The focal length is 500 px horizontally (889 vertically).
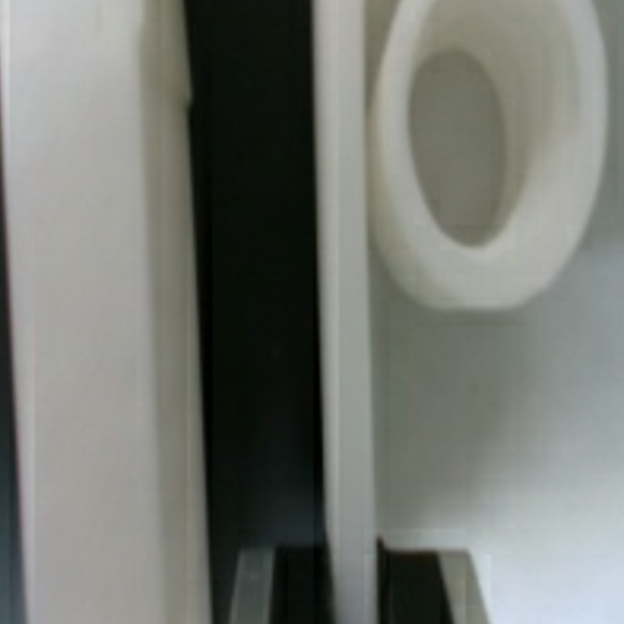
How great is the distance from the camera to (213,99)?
0.340 ft

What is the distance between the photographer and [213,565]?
10.6 centimetres

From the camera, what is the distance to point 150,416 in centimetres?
7.4

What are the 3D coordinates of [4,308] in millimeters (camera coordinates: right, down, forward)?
(-63, 0, 104)

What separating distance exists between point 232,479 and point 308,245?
32mm

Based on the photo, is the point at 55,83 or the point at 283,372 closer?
the point at 55,83

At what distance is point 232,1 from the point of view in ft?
0.340

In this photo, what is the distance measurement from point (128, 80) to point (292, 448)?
52mm

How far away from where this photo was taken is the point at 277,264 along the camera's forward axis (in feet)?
0.343

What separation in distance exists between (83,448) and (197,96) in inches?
1.90

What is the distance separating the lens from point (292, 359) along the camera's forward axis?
105 millimetres

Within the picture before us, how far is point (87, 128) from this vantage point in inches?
2.88

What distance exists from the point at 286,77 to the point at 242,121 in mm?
11

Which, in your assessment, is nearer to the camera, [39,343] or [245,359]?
[39,343]

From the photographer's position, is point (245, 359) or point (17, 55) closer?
point (17, 55)

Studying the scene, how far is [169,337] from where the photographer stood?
81 mm

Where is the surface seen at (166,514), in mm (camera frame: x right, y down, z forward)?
(-22, 17, 77)

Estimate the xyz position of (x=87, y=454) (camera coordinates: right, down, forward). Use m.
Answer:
(-0.033, 0.012, 0.073)

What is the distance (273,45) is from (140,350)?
0.049 meters

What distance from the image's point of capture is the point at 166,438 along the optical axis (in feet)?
0.254

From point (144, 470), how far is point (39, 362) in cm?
1.7
